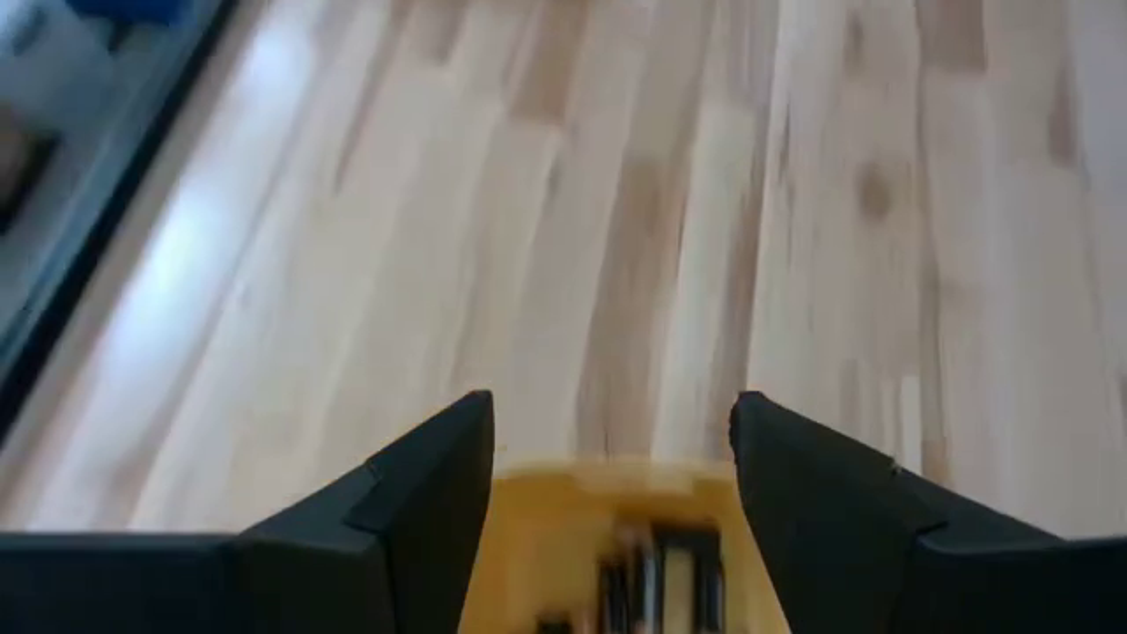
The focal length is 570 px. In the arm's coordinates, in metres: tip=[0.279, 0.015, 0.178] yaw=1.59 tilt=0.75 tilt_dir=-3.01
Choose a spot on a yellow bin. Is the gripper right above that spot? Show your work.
Yellow bin: at (560, 504)
Where the gripper would land: (628, 499)
Error right in the image ≈ -0.030 m
Error up in the image ≈ -0.001 m
Image right, in the arm's axes = (cos(yaw), sin(yaw)) = (cos(1.59), sin(1.59)) = (-0.019, 1.000)
Image up, in the arm's axes = (-sin(yaw), cos(yaw)) = (-1.000, -0.019)
Move = error right × image right + error up × image up = -0.030 × (-0.019, 1.000) + (-0.001) × (-1.000, -0.019) = (0.002, -0.030) m
New position = tip + move = (0.279, 0.015) + (0.002, -0.030) = (0.281, -0.015) m
Length of the move = √(0.002² + (-0.030)²) = 0.030 m
Lined up (within 0.02 m)? 0.030 ≥ 0.02, so no
